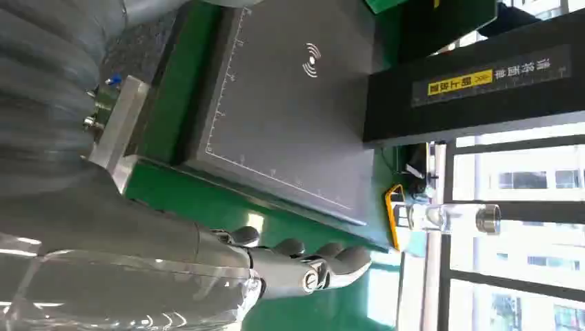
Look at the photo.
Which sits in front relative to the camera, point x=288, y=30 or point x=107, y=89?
Point x=107, y=89.
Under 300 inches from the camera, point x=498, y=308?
Yes.
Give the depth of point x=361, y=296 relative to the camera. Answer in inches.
Approx. 28.4 inches.
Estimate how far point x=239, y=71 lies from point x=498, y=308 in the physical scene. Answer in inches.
Approx. 131.4 inches.
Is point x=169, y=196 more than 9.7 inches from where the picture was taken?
Yes.
